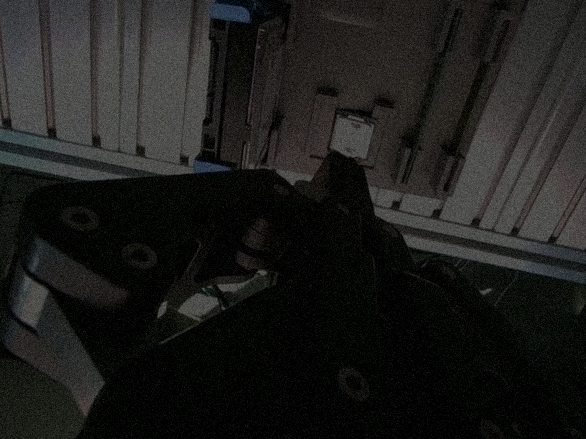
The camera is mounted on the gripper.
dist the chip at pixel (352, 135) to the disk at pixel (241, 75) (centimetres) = 17
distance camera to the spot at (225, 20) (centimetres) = 18
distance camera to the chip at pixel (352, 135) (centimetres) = 34
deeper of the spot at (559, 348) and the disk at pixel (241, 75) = spot at (559, 348)
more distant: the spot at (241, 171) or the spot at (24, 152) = spot at (24, 152)
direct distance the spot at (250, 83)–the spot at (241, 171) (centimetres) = 9
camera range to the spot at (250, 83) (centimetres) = 19
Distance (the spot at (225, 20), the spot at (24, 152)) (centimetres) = 30
